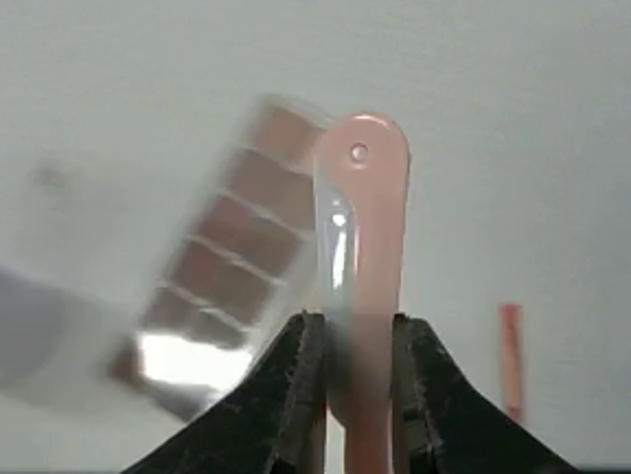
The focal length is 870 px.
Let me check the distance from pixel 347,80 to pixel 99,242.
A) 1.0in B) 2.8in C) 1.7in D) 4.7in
D
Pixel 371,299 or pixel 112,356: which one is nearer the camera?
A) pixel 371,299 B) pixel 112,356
A
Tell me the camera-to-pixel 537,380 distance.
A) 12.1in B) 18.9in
A
